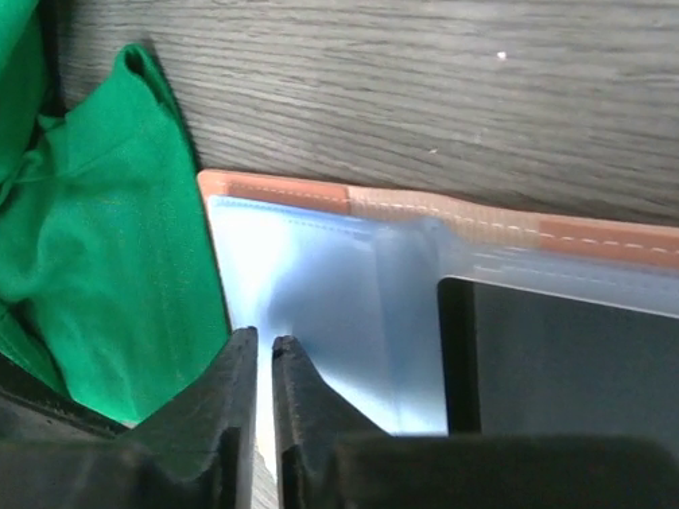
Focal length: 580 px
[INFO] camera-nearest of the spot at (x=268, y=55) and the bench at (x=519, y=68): The bench at (x=519, y=68)
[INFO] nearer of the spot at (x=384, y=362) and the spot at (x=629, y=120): The spot at (x=629, y=120)
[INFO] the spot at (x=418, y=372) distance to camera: 11.9 cm
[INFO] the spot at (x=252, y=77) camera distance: 13.7 cm
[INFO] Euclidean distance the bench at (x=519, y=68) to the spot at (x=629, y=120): 1.8 cm
